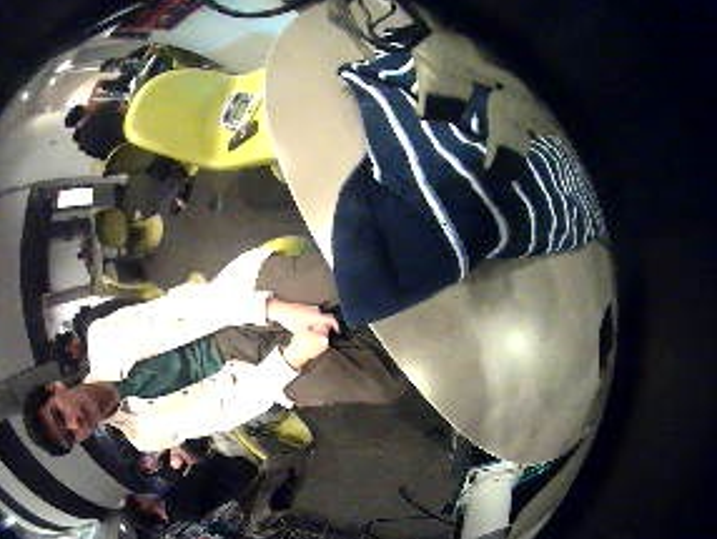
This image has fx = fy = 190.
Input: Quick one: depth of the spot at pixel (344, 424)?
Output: 99.0cm
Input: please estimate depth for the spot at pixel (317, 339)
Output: 40.7cm
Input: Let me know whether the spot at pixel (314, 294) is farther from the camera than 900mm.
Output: no
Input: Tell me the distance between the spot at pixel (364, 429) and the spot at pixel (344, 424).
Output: 13.9cm
